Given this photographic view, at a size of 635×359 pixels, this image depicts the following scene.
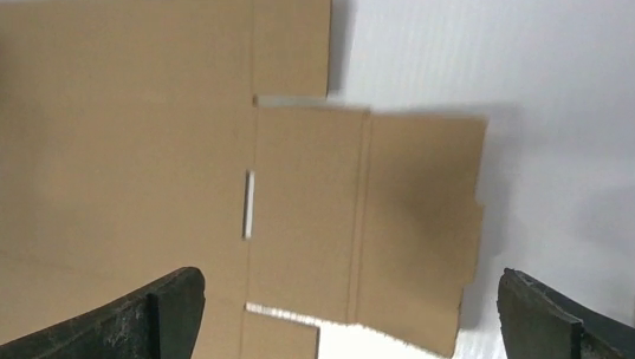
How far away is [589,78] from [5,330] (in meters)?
0.331

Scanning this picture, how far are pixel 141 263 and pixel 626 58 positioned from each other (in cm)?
22.9

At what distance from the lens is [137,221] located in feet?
0.862

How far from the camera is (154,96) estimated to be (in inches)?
10.14

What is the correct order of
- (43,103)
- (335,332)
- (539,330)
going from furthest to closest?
(43,103)
(335,332)
(539,330)

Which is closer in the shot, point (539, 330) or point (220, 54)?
point (539, 330)

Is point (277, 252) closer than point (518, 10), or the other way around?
point (518, 10)

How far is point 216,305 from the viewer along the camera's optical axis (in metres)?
0.241

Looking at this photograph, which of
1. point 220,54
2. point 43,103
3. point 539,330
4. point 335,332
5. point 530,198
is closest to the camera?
point 539,330

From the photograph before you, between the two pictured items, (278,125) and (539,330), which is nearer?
(539,330)

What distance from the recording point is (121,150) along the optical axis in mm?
267

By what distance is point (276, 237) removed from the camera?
8.92 inches

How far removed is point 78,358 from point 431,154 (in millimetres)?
141

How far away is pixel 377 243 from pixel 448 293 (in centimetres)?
3.4

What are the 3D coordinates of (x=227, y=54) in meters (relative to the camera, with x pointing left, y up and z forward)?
(0.039, 0.055, 0.238)

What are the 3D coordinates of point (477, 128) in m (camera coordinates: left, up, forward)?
(-0.059, 0.019, 0.187)

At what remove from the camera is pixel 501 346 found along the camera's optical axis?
0.597 ft

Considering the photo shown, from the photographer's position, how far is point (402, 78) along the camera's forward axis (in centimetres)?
20.1

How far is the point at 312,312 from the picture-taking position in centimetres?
21.8

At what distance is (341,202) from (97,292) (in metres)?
0.148

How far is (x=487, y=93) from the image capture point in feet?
0.609

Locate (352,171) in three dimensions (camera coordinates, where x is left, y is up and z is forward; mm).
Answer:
(-15, 3, 210)

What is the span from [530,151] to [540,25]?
0.146 ft
